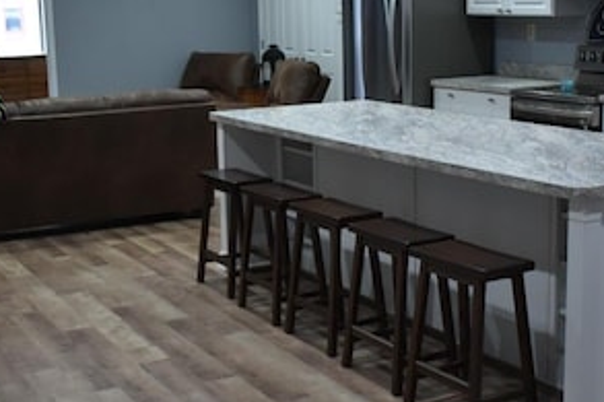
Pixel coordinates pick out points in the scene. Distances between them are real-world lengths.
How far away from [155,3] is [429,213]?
6.91 m

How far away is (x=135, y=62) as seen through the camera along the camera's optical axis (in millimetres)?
10830

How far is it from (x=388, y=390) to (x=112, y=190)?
10.8 feet

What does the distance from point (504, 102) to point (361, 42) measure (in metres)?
1.49

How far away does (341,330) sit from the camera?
486 cm

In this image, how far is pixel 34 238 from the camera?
22.4 feet

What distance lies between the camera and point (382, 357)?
4.46 metres

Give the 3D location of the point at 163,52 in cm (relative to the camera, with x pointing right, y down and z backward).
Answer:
(-137, -148, -1094)

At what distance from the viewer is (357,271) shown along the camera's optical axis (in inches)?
170

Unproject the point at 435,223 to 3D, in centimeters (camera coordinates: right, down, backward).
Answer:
(54, 9, -446)

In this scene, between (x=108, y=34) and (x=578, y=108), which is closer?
(x=578, y=108)

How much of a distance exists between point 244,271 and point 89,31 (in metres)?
5.98

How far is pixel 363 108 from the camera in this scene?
18.5 ft

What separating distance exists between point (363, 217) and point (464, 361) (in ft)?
2.32

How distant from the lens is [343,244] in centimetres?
521

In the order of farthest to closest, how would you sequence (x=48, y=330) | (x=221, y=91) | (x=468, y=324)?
(x=221, y=91) → (x=48, y=330) → (x=468, y=324)

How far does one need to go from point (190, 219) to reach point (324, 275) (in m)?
2.18

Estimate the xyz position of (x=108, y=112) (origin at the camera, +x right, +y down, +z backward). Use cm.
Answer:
(-120, -55, -681)

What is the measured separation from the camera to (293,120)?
17.1 feet

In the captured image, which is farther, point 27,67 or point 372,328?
point 27,67

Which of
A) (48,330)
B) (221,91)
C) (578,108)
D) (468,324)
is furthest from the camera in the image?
(221,91)

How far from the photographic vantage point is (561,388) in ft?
13.0

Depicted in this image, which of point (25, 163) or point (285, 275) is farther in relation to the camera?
point (25, 163)
